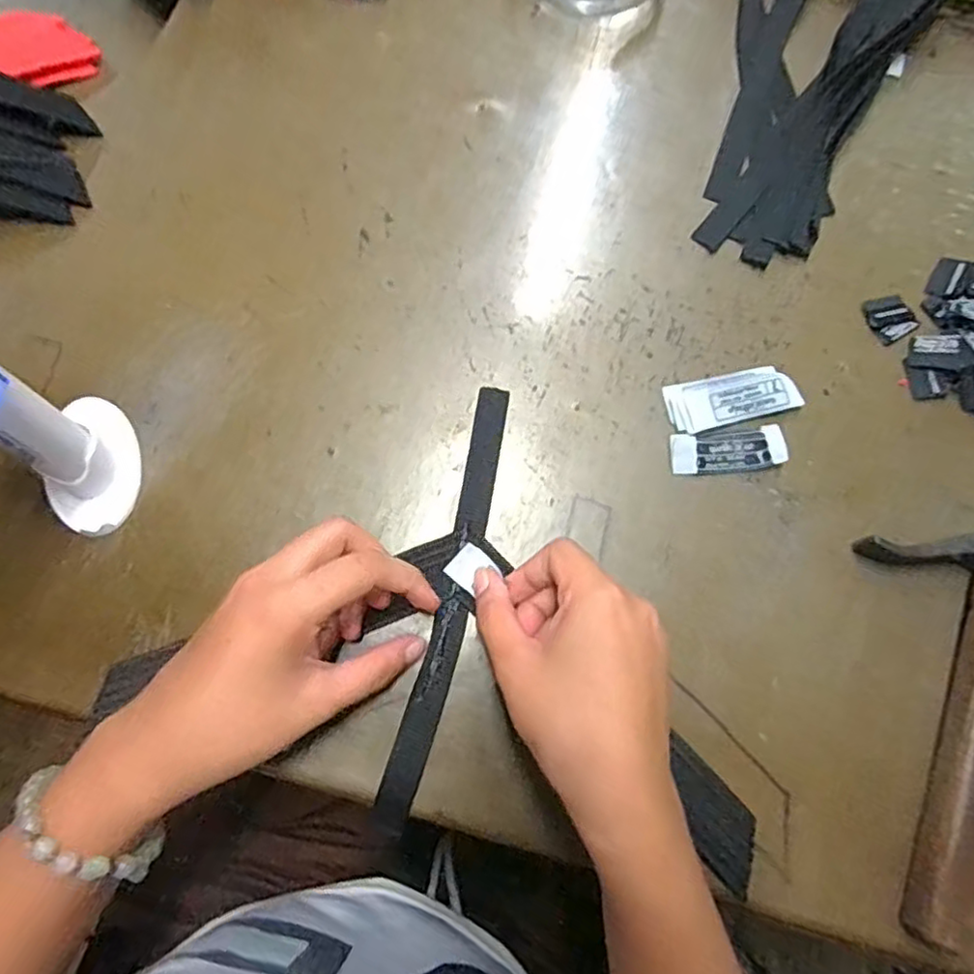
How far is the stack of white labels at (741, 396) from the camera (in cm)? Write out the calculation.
Edge pixels: (667, 416), (796, 386)
True size ≈ 7.2 cm
Size in the image = √((796 - 667)² + (416 - 386)²) = 132 px
Focal length ≈ 650 px
Depth = focal length · true size / size in the image = 650 · 7.2 / 132 = 35.5 cm
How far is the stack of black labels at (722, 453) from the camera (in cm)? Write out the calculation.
Edge pixels: (669, 459), (787, 446)
True size ≈ 6.3 cm
Size in the image = √((787 - 669)² + (459 - 446)²) = 119 px
Depth = focal length · true size / size in the image = 650 · 6.3 / 119 = 34.4 cm
